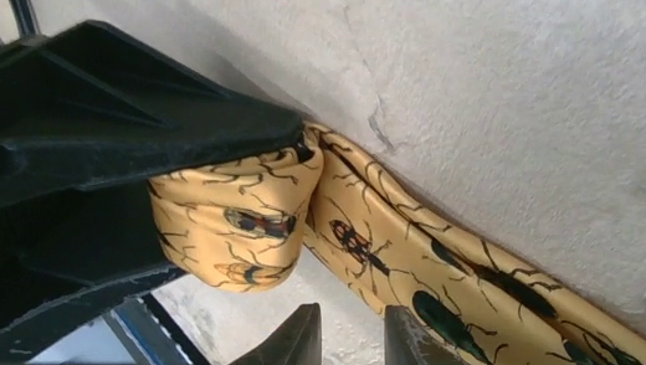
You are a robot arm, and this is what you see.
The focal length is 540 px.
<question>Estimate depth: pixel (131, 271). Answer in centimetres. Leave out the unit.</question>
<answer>18</answer>
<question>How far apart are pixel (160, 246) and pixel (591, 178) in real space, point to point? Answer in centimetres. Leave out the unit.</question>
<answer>13</answer>
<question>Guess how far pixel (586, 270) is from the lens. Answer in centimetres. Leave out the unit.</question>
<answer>12</answer>
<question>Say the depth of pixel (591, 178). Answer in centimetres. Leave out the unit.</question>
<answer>11</answer>
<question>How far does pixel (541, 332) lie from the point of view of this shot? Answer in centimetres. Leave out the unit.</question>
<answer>13</answer>
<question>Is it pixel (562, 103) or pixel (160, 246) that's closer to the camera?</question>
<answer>pixel (562, 103)</answer>
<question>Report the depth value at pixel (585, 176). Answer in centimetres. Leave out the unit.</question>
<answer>11</answer>
